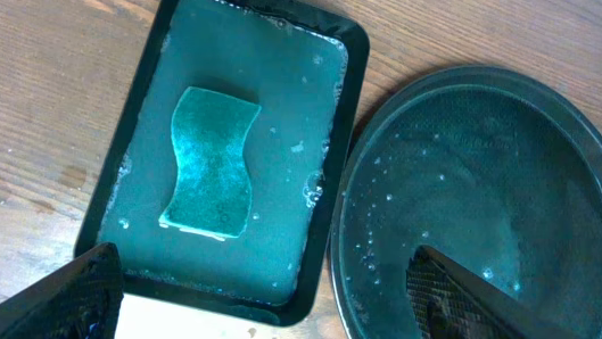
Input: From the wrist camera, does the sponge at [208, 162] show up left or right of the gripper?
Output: left
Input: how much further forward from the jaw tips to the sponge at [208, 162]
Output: ~19.1 centimeters
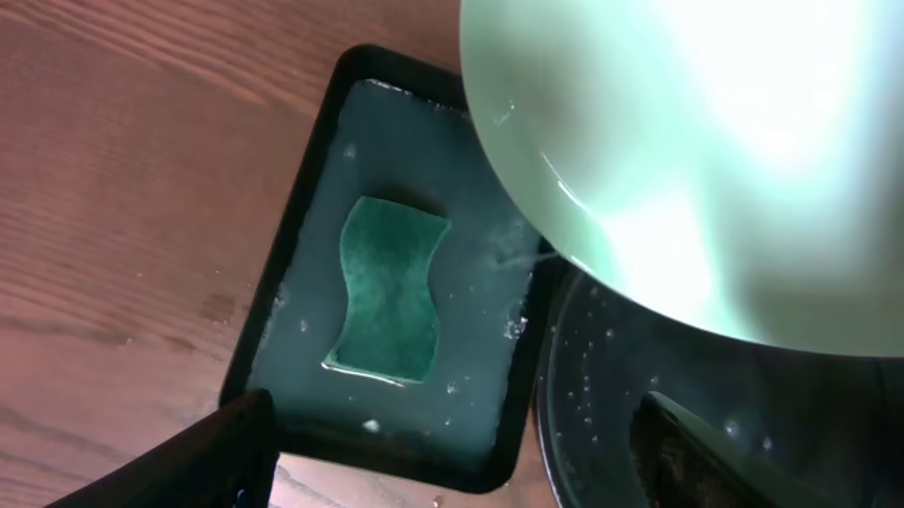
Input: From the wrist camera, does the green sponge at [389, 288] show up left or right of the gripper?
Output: left
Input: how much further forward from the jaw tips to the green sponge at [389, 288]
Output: ~19.2 centimeters
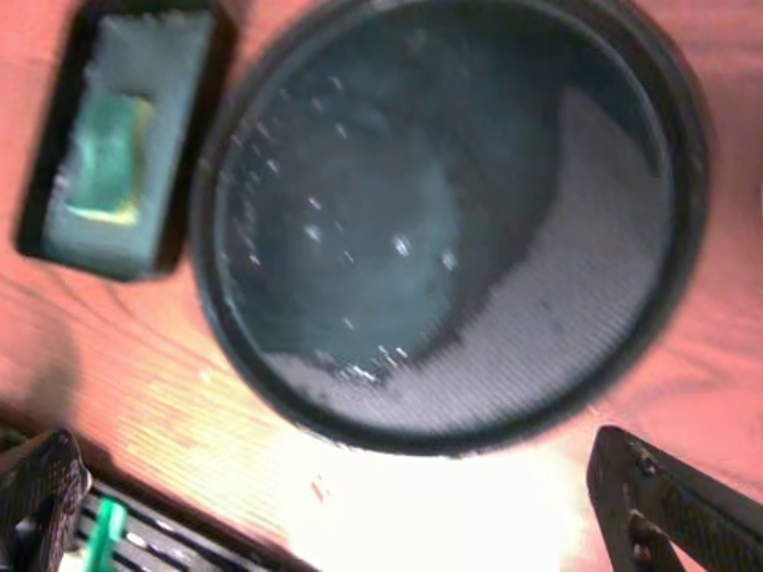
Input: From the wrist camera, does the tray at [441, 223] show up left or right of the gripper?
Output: right
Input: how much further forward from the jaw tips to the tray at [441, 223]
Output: ~27.4 centimeters
